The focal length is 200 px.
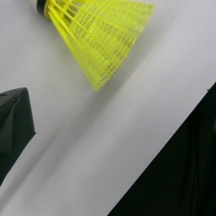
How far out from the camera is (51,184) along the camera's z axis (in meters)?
0.18

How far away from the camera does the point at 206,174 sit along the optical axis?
0.27 meters

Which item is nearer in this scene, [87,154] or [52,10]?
[52,10]

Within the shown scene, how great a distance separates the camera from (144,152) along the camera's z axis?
0.19 m

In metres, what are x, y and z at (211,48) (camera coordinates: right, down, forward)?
(0.093, -0.054, 0.171)

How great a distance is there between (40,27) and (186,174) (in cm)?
25.3

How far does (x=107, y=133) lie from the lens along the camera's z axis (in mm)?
177

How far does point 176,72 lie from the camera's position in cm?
17.2

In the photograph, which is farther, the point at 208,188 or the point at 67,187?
the point at 208,188

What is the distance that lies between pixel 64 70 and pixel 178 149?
0.636 ft

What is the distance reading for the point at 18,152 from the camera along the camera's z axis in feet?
0.27

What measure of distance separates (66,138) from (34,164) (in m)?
0.04

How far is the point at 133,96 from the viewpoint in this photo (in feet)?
0.56

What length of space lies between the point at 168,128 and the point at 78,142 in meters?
0.09

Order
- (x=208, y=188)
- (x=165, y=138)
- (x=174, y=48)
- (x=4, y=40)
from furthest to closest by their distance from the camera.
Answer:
(x=208, y=188)
(x=165, y=138)
(x=174, y=48)
(x=4, y=40)

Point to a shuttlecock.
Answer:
(99, 38)

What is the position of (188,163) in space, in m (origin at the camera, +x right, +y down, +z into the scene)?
(0.113, 0.078, 0.269)

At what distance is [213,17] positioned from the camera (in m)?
0.17
